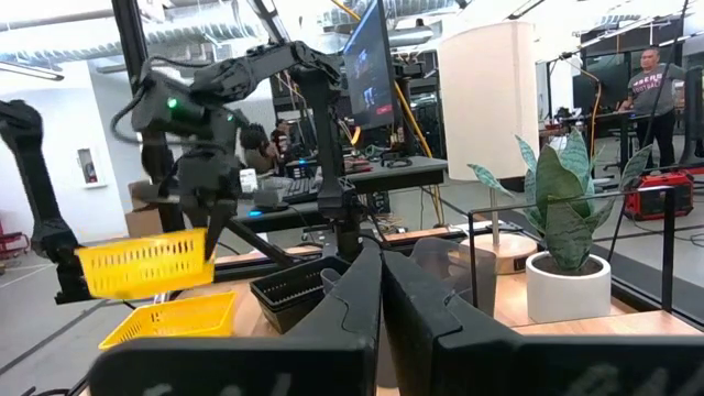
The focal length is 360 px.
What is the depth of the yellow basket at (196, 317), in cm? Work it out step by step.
Physical size ~ 15.8 cm
Edges: (119, 326), (234, 313)
Size in the image = sqrt((234 - 119)**2 + (326 - 313)**2) = 116 px
Distance from the camera = focal length * physical size / size in the image = 360 * 15.8 / 116 = 49.0 cm
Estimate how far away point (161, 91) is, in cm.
42.4
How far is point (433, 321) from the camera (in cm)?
6.3
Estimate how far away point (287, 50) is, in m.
0.61
